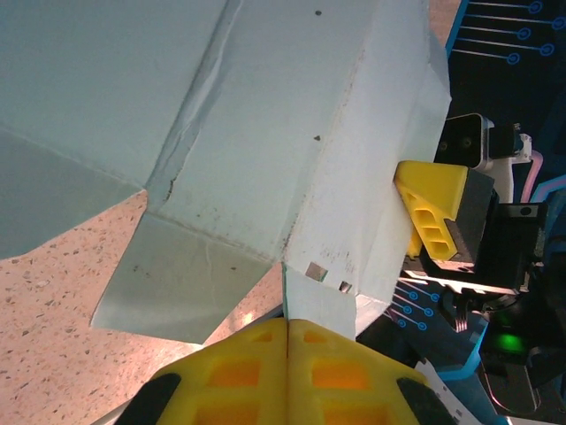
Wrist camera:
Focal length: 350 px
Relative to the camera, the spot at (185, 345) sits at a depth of 292 mm.
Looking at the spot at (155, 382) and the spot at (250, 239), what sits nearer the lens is the spot at (155, 382).
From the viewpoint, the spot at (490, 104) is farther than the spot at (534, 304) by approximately 323 mm.
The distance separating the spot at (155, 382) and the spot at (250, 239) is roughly 50 mm.
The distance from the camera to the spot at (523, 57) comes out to 546 mm.
